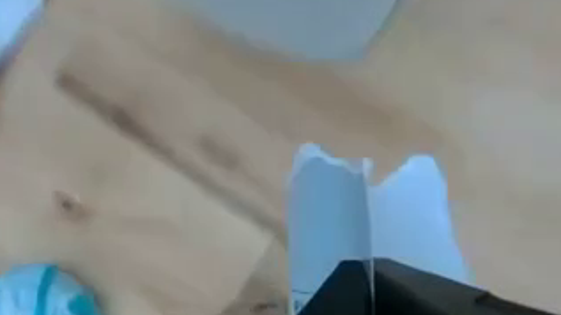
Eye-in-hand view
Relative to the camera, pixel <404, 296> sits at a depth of 8.2 centimetres.
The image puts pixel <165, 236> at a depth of 30.6 centimetres.
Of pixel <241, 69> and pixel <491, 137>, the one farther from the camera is pixel <241, 69>.
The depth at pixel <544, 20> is 27.9 centimetres.
